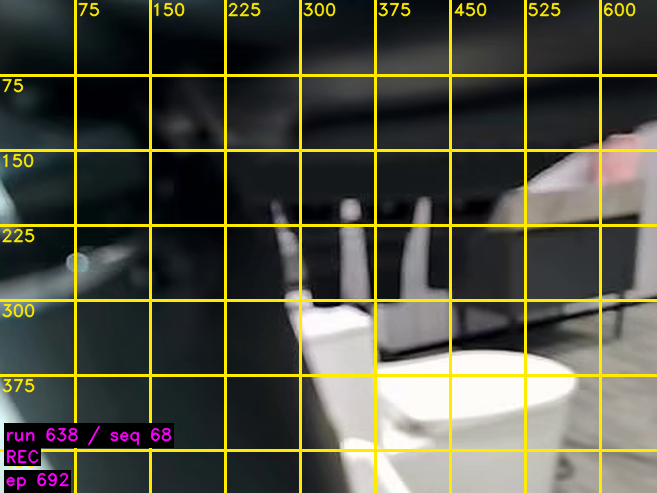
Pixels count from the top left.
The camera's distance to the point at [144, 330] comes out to 2.5 inches.
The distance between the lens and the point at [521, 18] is 1.8 inches.
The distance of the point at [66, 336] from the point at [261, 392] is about 1.0 inches.
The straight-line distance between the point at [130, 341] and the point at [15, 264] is 0.7 inches.
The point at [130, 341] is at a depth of 2.5 inches.
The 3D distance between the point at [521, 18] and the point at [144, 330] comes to 2.1 inches.
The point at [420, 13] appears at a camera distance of 1.8 inches.
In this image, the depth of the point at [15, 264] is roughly 2.7 inches.
